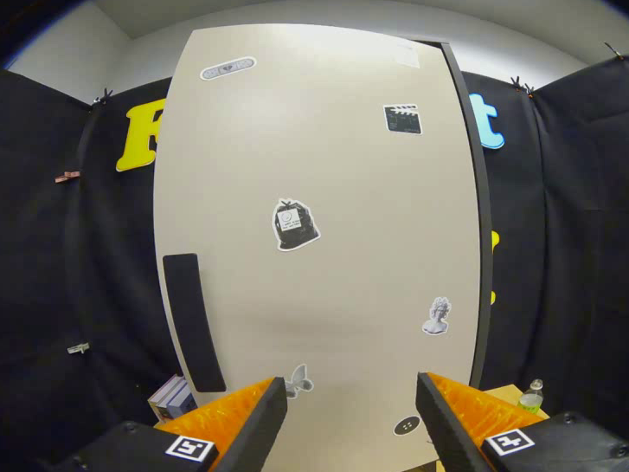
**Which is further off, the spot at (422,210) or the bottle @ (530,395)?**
the bottle @ (530,395)

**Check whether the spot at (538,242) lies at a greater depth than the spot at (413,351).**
yep

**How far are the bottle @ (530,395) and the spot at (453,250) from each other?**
50.6 centimetres

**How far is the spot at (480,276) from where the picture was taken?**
30.0 centimetres

